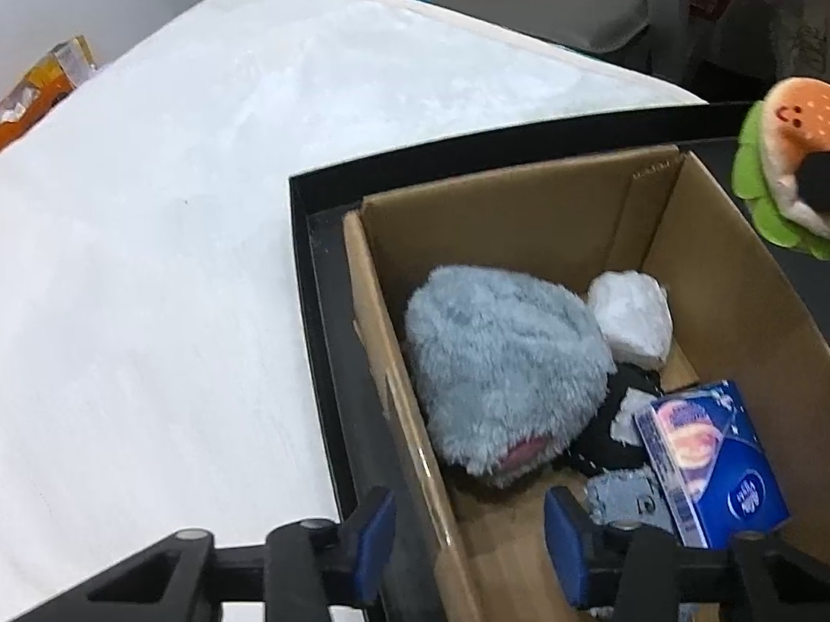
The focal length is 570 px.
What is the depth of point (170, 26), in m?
0.519
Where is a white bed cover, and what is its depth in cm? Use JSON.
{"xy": [90, 369], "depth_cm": 29.4}
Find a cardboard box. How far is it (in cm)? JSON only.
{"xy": [570, 221], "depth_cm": 25.1}
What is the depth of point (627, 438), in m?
0.243
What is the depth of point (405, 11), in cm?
48.0
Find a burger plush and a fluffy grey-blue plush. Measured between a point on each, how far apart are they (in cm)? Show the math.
Burger plush: pixel (804, 118), depth ~ 14.2 cm
Fluffy grey-blue plush: pixel (510, 359), depth ~ 20.2 cm
Offset across the image ~ 11.6 cm
Depth offset = 20.2 - 14.2 = 6.0 cm
Distance = sqrt(offset across the image**2 + depth offset**2) = sqrt(11.6**2 + 6.0**2) = 13.1 cm
